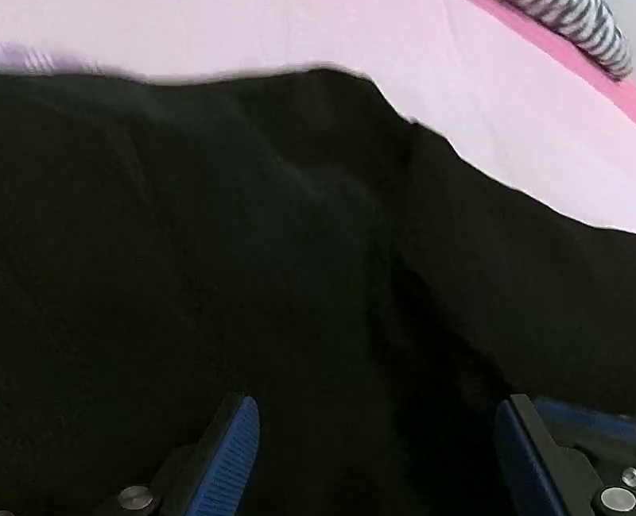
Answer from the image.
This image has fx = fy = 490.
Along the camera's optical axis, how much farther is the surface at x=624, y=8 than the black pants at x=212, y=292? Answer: about 421mm
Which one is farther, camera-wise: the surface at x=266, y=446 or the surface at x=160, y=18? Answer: the surface at x=160, y=18
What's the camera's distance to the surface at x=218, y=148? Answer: about 168mm
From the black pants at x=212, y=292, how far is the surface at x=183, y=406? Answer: about 37mm
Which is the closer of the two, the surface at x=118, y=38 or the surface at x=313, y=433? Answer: the surface at x=313, y=433
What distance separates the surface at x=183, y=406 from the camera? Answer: about 139mm
